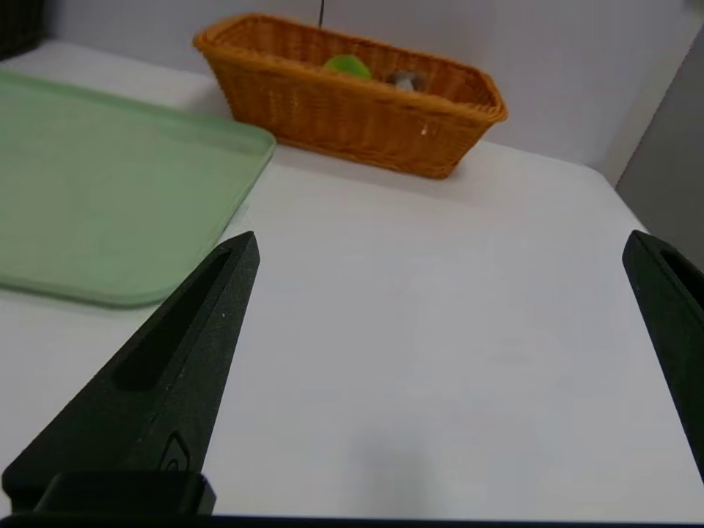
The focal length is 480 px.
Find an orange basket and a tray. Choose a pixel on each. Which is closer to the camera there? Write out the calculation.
Orange basket: pixel (358, 116), depth ≈ 44.2 cm
Tray: pixel (71, 191), depth ≈ 33.5 cm
Depths: 33.5 < 44.2
Closer to the camera: tray
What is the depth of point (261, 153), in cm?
44.8
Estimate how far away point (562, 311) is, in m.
0.35
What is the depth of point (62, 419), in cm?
6.6
